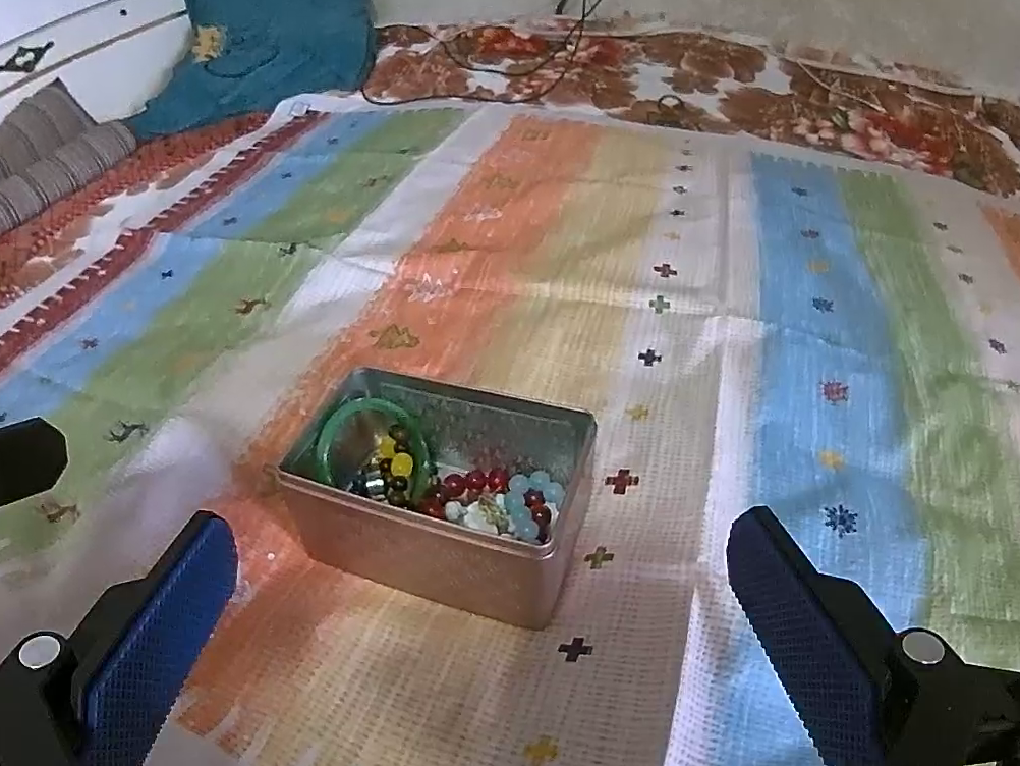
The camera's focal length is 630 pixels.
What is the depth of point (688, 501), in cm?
33.2
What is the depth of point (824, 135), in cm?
77.4
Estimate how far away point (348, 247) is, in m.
0.574
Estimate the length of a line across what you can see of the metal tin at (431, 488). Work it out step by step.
Real span: about 11.2 cm
Edges: (402, 589), (461, 387)
Apparent span = sqrt((461 - 402)^2 + (589 - 387)^2) = 210 px
